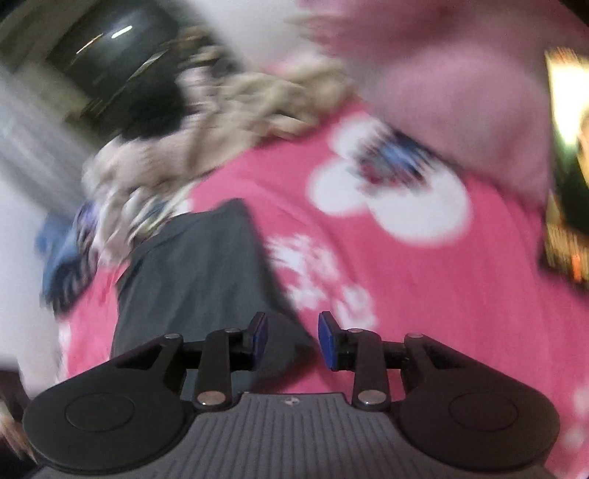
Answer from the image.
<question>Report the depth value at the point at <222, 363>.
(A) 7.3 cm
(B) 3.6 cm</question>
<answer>A</answer>
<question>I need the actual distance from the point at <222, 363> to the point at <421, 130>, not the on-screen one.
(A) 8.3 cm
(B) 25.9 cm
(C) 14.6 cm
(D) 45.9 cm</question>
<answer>B</answer>
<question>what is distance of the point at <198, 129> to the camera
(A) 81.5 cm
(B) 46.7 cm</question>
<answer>B</answer>
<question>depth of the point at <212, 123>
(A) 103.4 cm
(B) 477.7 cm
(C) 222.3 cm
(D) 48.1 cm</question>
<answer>D</answer>
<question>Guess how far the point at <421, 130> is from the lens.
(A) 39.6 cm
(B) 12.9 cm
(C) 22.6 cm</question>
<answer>C</answer>
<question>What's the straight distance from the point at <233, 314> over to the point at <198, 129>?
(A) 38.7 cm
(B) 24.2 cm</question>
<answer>A</answer>
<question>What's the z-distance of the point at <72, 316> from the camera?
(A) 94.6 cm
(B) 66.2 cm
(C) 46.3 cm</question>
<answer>B</answer>
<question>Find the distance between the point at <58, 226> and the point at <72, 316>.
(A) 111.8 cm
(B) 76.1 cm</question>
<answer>A</answer>
